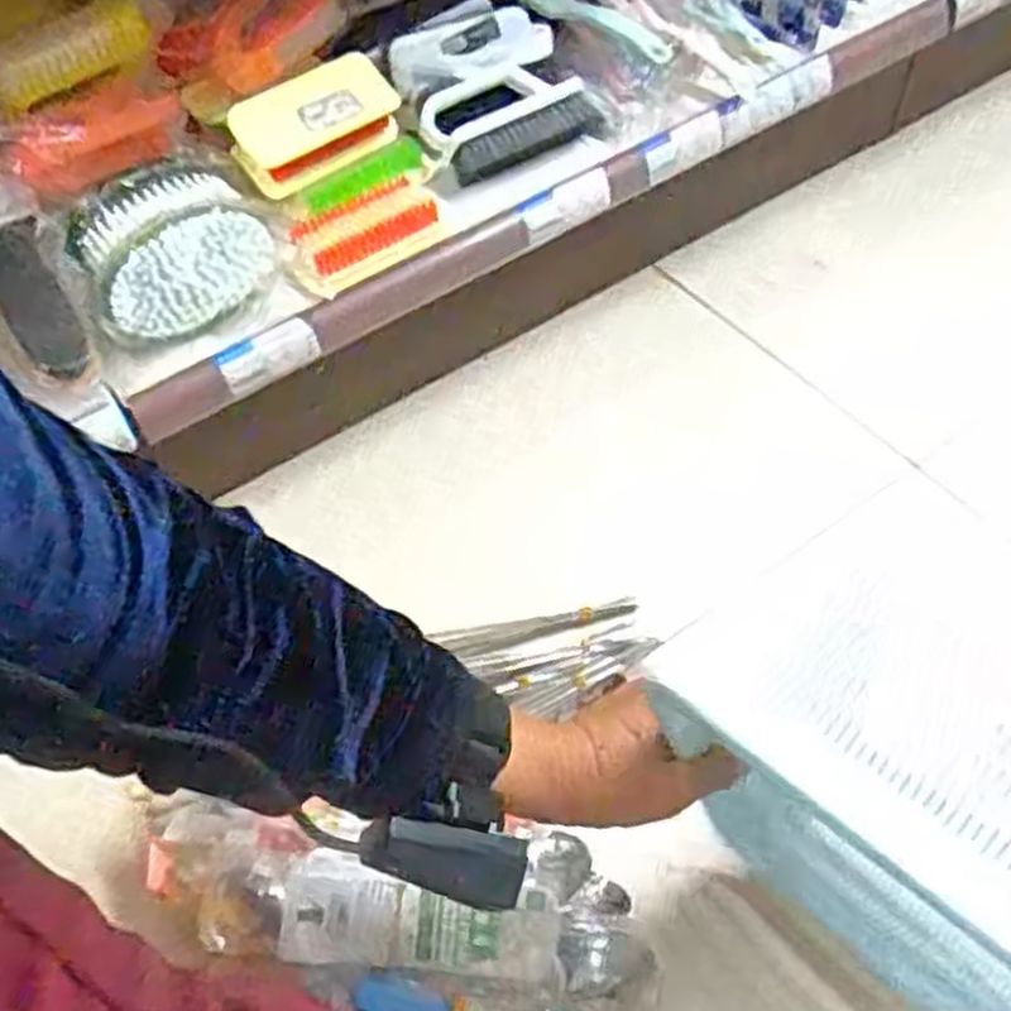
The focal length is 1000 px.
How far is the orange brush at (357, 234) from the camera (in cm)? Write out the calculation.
Edges: (293, 276), (438, 202)
Physical size parallel to the image plane: about 13.5 cm
Size in the image = sqrt((438 - 293)^2 + (276 - 202)^2) = 163 px
Distance from the camera = focal length * physical size / size in the image = 1000 * 13.5 / 163 = 82.8 cm
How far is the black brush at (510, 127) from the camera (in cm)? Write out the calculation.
Edges: (428, 148), (582, 81)
Physical size parallel to the image plane: about 14.8 cm
Size in the image = sqrt((582 - 428)^2 + (148 - 81)^2) = 168 px
Distance from the camera = focal length * physical size / size in the image = 1000 * 14.8 / 168 = 88.1 cm
